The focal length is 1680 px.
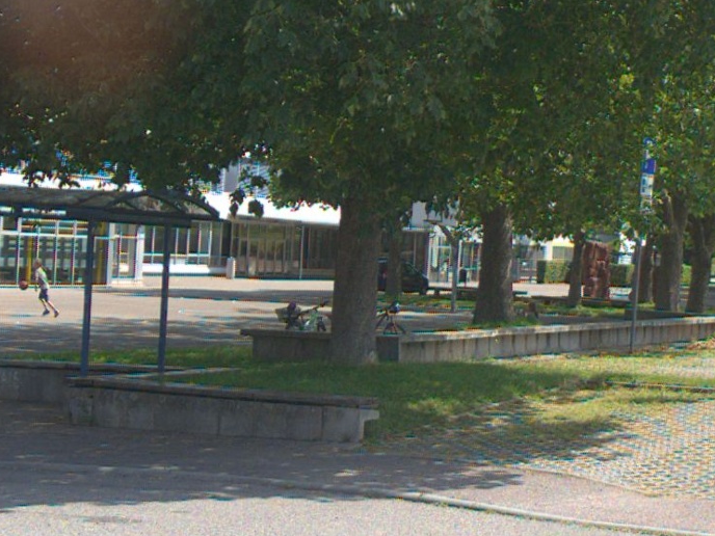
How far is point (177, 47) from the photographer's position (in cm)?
1667

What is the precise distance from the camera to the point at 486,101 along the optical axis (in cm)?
1690

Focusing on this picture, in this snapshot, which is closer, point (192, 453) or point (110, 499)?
point (110, 499)

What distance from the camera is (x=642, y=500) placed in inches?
515

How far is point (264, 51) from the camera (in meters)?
14.3

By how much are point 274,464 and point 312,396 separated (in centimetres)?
177

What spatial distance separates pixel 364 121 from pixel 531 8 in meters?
2.22

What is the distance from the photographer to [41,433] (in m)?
17.0

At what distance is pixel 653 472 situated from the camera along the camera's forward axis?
47.5ft

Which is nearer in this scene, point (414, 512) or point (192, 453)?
point (414, 512)

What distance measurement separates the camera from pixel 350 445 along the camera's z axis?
16.0 metres

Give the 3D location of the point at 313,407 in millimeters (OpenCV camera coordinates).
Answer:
(-427, 1289, 16242)

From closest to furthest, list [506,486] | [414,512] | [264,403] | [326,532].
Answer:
1. [326,532]
2. [414,512]
3. [506,486]
4. [264,403]

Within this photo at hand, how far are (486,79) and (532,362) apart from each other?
22.7 ft

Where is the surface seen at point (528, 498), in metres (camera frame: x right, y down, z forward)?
(1.31, 1.69, 12.88)

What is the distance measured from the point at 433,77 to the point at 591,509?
3842 mm

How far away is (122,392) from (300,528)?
6.31 metres

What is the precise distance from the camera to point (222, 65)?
51.2ft

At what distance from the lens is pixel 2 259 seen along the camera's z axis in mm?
62709

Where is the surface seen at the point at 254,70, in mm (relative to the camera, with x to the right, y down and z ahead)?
(-871, -1589, 14218)

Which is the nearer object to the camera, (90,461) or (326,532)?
(326,532)

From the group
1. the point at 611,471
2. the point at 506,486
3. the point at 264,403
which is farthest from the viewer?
the point at 264,403

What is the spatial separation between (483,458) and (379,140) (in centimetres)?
317
